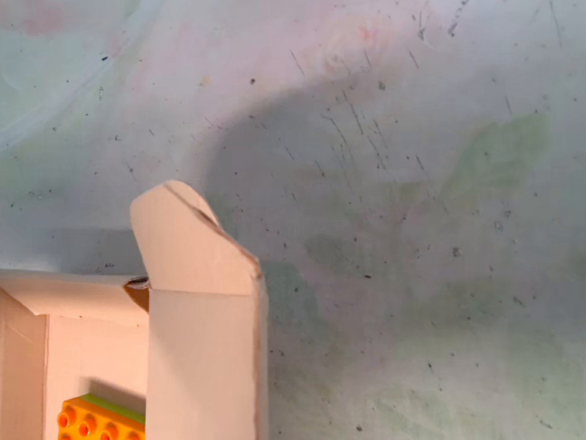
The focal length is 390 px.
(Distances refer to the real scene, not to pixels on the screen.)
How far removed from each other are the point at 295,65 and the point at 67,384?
231 mm

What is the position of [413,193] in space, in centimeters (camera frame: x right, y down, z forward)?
(5.8, -1.1, 20.4)

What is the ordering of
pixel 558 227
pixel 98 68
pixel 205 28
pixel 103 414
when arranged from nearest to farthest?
1. pixel 558 227
2. pixel 103 414
3. pixel 205 28
4. pixel 98 68

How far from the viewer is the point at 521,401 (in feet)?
0.564

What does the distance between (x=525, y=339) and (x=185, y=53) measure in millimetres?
243

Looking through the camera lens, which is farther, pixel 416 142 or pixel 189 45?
pixel 189 45

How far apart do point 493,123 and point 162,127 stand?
0.616ft

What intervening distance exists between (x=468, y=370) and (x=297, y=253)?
96 millimetres

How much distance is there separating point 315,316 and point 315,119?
0.100 m

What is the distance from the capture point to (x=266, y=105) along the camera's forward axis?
0.239m

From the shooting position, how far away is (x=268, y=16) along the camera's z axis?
25.0 cm

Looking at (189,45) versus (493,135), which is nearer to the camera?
(493,135)

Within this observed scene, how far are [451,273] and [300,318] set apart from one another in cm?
7.6

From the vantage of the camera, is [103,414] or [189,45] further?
[189,45]

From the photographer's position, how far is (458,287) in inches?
7.43

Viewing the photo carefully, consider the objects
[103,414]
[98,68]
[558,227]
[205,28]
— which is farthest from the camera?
[98,68]

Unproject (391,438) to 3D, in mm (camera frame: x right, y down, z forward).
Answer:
(47, 98, 183)

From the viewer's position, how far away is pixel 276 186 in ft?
0.744

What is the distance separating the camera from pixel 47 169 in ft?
0.942

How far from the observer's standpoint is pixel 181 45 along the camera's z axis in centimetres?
26.7

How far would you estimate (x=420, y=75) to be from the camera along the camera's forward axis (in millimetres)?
215

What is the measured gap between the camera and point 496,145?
197 millimetres

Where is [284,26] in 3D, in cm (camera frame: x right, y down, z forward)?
(-0.6, -10.3, 24.5)
